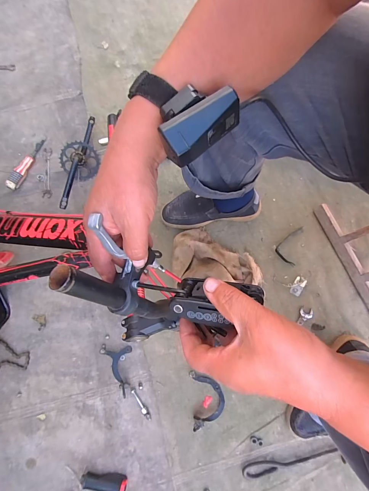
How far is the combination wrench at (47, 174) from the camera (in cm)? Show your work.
Opposite edges: (49, 148), (47, 198)
Actual span across the line of sight ≈ 15.0 cm
Span in pixels = √((49 - 47)² + (198 - 148)²) = 50 px
Focal length ≈ 260 px
Distance from the camera = focal length × actual span / span in pixels = 260 × 15.0 / 50 = 78.0 cm
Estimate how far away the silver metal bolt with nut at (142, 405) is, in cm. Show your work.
Opposite edges: (131, 388), (150, 420)
Actual span across the line of sight ≈ 9.1 cm
Span in pixels = √((150 - 131)² + (420 - 388)²) = 37 px
Distance from the camera = focal length × actual span / span in pixels = 260 × 9.1 / 37 = 63.9 cm
